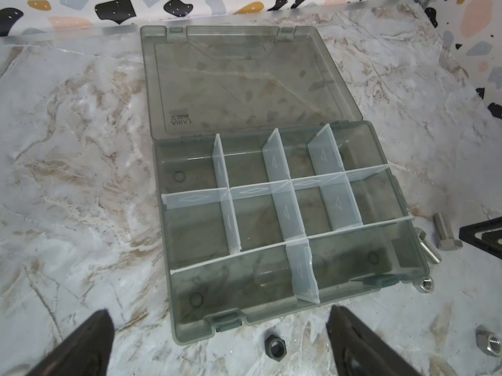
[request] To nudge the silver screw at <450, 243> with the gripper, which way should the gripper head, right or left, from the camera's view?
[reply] Right
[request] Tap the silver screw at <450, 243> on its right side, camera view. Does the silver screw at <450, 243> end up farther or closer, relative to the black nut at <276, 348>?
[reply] Closer
